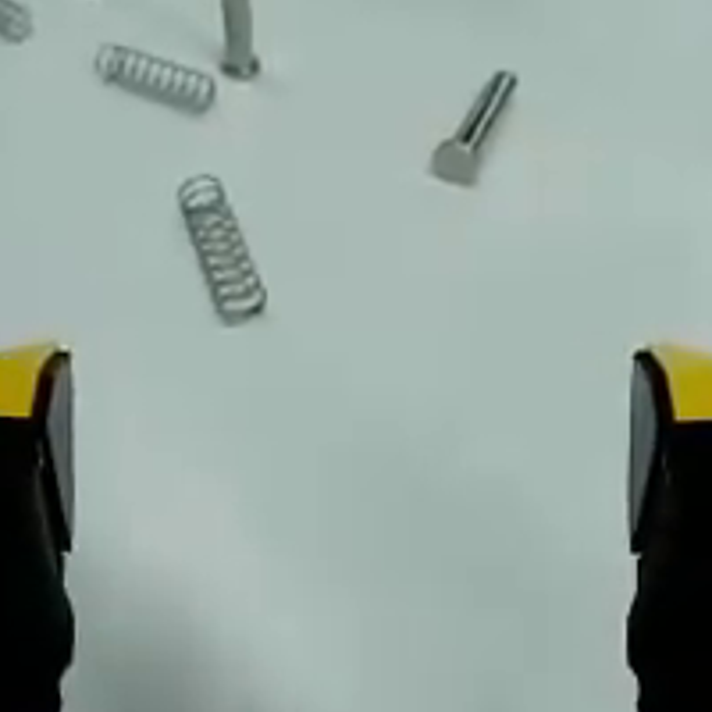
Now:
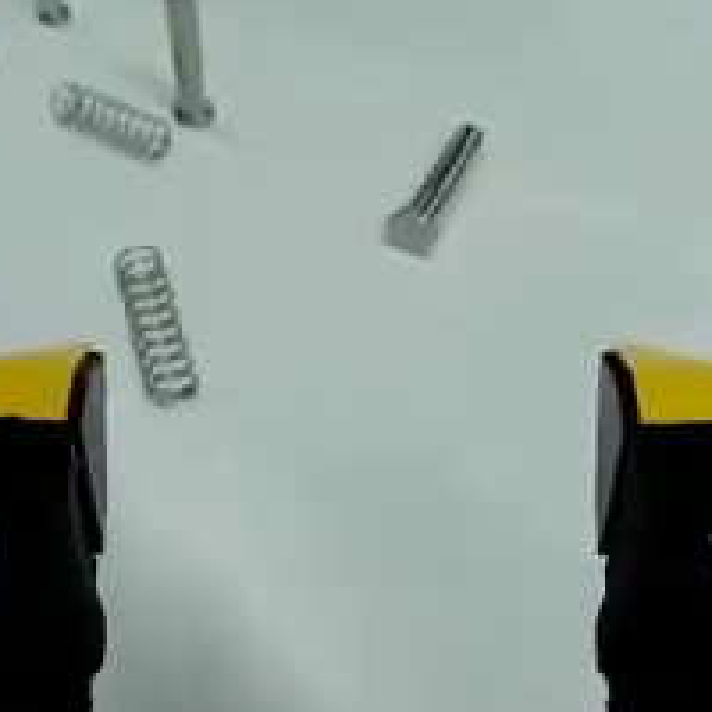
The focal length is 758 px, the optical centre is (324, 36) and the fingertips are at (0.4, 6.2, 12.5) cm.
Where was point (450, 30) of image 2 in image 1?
out of view
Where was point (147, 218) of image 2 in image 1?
[200, 163]
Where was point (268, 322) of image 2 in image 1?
[325, 246]
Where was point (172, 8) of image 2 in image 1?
out of view
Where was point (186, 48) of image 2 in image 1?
[236, 5]
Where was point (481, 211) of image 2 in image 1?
[519, 146]
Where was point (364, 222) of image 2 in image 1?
[412, 155]
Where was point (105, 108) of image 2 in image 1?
[148, 66]
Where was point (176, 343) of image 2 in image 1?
[243, 264]
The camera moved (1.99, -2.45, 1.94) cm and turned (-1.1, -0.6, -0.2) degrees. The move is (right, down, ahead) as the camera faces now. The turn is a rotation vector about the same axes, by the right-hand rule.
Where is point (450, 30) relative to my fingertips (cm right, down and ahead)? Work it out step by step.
Same point in image 1: out of view, so can't triangulate
Estimated depth ≈ 35.8 cm
Right of the camera = (x − centre x) × depth / focal length = (450 − 324) × 35.8 / 758 = 6.0 cm
Down from the camera = (y − centre y) × depth / focal length = (30 − 36) × 35.8 / 758 = -0.3 cm
From the fingertips = (right, down, depth) − fingertips = (6.0, -0.3, 35.8) − (0.4, 6.2, 12.5) = (5.6, -6.5, 23.3) cm
If I closed now, would that point be between the fingertips? no
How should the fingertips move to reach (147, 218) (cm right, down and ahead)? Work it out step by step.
Same point in image 1: (200, 163)
Lens distortion: too large to triangulate
Estimated depth ≈ 25.6 cm
Right of the camera ≈ -6.2 cm
Down from the camera ≈ 6.4 cm
From the fingertips = (right, down, depth) − fingertips = (-6.2, 6.4, 25.6) − (0.4, 6.2, 12.5) = (-6.6, 0.2, 13.1) cm
If I closed now, would that point be between the fingertips? no
